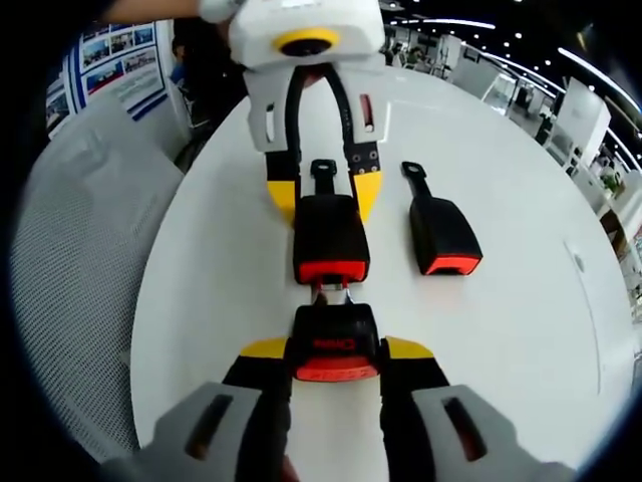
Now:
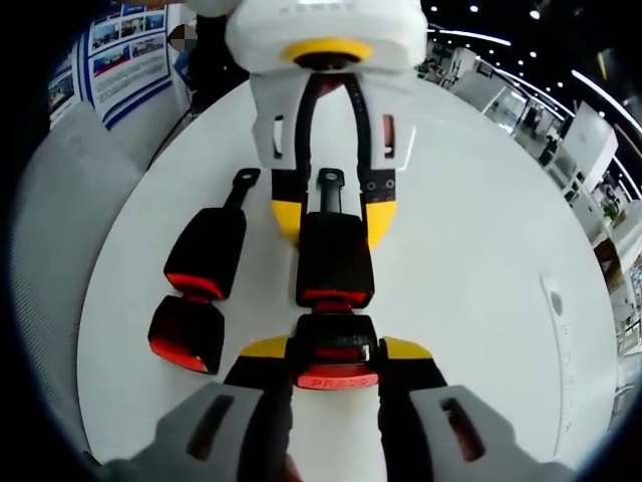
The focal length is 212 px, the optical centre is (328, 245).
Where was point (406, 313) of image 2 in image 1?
[494, 272]
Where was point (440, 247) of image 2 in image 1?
[498, 221]
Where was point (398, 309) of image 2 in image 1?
[489, 270]
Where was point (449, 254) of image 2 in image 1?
[505, 226]
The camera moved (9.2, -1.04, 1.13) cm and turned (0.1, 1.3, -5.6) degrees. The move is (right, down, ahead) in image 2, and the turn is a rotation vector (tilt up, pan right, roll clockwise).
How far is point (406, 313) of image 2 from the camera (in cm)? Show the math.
In image 1: (494, 272)
Lens distortion: too large to triangulate
Depth ~ 14.8 cm
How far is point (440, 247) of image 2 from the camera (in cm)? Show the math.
In image 1: (498, 221)
Lens distortion: too large to triangulate
Depth ~ 18.8 cm
